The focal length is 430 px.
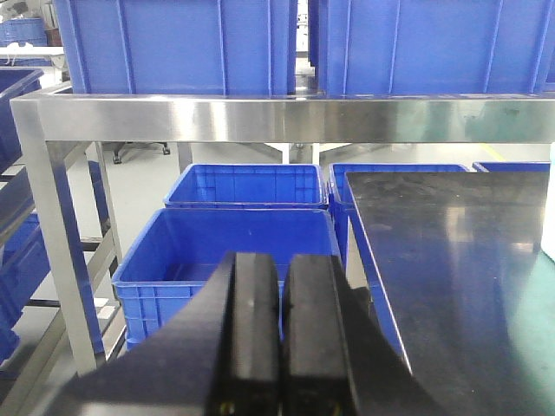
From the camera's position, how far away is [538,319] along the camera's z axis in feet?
1.069

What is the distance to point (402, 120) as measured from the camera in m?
0.568

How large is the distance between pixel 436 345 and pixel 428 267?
0.100 m

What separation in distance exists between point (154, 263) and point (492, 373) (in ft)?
2.568

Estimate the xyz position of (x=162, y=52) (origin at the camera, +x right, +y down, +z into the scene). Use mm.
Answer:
(-145, -189, 597)

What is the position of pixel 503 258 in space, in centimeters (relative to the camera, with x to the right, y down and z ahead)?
(21.9, 6.5, 40.0)

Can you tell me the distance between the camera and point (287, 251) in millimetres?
1106

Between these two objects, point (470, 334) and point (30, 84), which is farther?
point (30, 84)

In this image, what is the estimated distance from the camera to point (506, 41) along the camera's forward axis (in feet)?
1.928

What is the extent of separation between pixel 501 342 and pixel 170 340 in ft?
0.995

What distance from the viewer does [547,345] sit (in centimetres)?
30.1

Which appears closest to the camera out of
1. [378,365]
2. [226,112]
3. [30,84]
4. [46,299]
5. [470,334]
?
[378,365]

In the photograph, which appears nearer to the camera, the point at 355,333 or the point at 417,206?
the point at 355,333

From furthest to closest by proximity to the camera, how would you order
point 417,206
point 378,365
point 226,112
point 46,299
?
point 46,299 → point 226,112 → point 417,206 → point 378,365

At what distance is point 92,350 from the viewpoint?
0.764 meters

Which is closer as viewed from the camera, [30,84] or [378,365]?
[378,365]

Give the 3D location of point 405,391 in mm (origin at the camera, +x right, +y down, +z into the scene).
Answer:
(22, 32, 67)

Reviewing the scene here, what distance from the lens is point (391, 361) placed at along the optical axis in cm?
7.6

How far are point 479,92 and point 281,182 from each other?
2.609 feet

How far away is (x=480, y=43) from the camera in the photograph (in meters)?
0.590

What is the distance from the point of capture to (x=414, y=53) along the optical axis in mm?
597

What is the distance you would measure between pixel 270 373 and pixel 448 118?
0.555m
